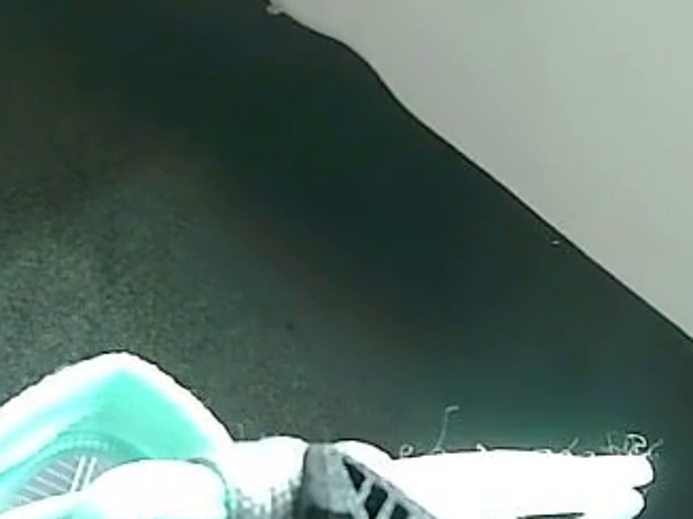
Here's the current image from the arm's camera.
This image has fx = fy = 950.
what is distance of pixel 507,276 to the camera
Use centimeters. 28.3 centimeters
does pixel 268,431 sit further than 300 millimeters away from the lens no
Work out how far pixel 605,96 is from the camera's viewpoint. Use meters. 0.293 meters
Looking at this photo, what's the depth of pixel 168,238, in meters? 0.273 meters
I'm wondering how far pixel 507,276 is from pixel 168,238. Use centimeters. 9.9 centimeters
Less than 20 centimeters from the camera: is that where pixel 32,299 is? no
